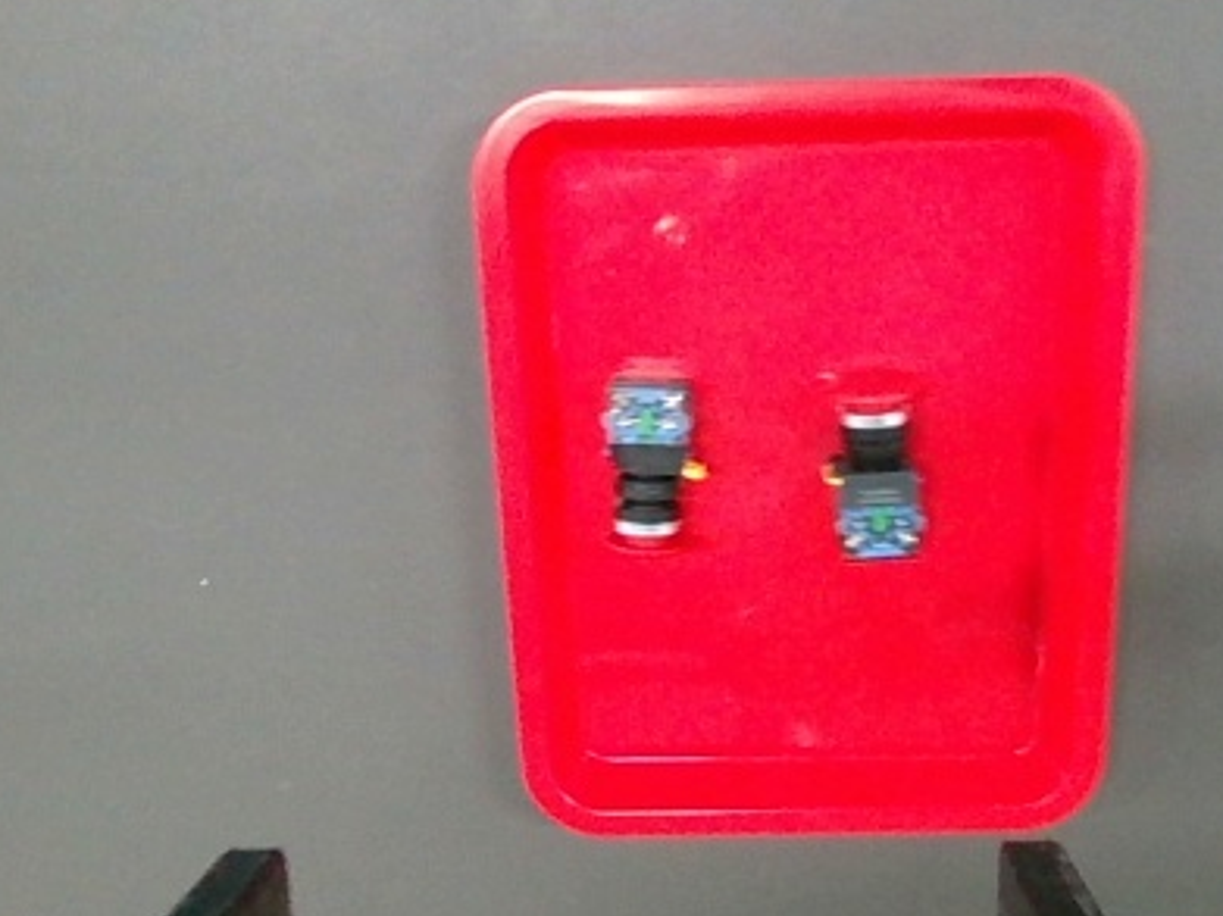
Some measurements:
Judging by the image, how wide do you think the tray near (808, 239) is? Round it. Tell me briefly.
Looks like 0.27 m.
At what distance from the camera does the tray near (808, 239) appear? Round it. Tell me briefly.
Around 0.52 m.
